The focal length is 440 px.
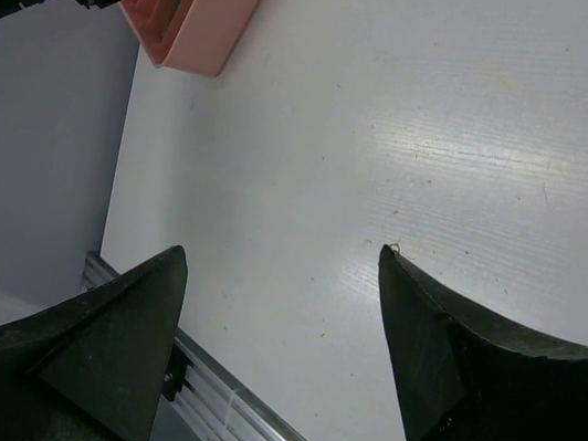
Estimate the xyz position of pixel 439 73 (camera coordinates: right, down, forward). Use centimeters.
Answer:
(12.5, -12.6, 36.6)

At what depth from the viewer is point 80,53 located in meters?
0.753

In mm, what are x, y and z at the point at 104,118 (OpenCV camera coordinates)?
(-359, -193, 813)

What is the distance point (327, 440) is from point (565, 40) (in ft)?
1.310

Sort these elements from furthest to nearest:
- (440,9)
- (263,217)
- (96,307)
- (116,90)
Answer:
(116,90)
(263,217)
(440,9)
(96,307)

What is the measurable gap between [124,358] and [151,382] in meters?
0.023

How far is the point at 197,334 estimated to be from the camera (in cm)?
59.4

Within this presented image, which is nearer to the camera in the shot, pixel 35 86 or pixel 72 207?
pixel 35 86

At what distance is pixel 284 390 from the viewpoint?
474 mm

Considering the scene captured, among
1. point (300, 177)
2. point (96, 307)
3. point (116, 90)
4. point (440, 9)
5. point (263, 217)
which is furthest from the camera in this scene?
point (116, 90)

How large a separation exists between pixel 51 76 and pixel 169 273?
0.761 metres

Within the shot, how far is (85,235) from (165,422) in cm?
41.0

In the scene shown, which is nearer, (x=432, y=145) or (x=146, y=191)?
(x=432, y=145)

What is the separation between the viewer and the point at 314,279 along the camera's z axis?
0.454 m

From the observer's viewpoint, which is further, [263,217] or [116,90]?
[116,90]

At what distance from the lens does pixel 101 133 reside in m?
0.817

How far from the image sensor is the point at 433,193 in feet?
1.197

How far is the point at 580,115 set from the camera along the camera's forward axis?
0.956 feet

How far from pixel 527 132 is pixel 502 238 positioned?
0.080 meters

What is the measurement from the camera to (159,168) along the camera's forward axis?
0.695 meters

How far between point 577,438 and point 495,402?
13 millimetres

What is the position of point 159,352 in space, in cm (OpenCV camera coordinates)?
(-3.7, 3.7, 12.3)

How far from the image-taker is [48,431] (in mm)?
71
